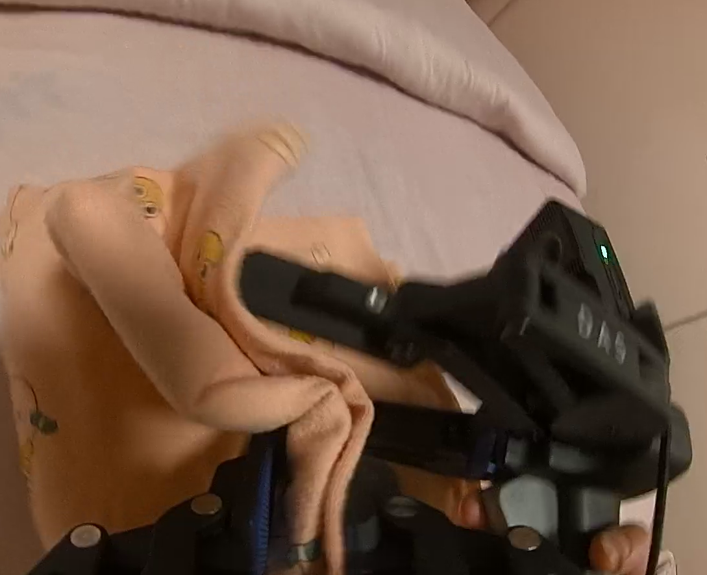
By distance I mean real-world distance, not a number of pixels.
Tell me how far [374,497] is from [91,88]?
0.845ft

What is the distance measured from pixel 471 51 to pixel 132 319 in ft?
1.88

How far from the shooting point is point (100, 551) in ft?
0.17

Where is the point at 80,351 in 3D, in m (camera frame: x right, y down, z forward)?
(-0.092, 0.020, 0.111)

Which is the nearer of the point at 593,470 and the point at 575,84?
the point at 593,470

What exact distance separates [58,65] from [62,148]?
0.272 ft

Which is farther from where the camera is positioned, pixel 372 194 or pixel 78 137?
pixel 372 194

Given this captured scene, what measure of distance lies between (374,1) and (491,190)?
0.25 metres

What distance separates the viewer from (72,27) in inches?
7.56

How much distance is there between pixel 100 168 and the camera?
0.17 metres

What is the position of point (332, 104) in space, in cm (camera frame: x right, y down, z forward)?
(-1.4, -15.6, 31.5)

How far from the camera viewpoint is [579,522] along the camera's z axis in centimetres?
9.9

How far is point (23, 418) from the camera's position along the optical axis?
0.09 m

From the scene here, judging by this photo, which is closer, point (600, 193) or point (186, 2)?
point (186, 2)

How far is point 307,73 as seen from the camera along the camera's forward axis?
12.52 inches

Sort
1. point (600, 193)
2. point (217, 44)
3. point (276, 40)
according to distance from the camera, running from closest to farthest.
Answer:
point (217, 44) < point (276, 40) < point (600, 193)

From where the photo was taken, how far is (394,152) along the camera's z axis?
335mm

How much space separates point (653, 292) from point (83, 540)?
4.044 feet

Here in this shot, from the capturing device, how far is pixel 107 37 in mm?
207

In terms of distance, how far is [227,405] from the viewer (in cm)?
8.1

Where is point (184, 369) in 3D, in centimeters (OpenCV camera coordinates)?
(-3.7, 1.8, 8.1)

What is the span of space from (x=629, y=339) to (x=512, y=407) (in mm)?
34

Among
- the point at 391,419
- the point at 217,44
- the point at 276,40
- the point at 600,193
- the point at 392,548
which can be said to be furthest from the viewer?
the point at 600,193
